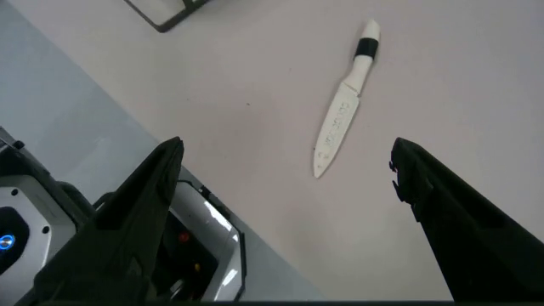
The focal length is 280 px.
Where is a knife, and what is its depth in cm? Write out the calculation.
Location: (344, 104)
Edge pixels: (334, 94), (358, 104)
Span in pixels = sqrt((358 - 334)^2 + (104 - 94)^2) = 26 px
Physical span: about 2.7 cm
Depth = focal length * physical span / span in pixels = 280 * 2.7 / 26 = 29.1 cm
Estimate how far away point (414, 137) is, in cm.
28.4
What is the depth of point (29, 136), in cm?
119.7
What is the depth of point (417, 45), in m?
0.309
